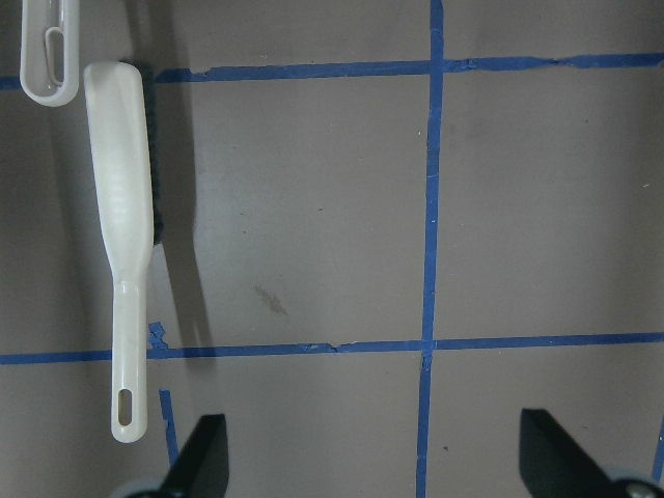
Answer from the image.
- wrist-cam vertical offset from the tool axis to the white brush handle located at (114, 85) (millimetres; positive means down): -149
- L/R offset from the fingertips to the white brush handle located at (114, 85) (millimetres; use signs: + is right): -160
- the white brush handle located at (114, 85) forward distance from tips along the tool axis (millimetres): 181
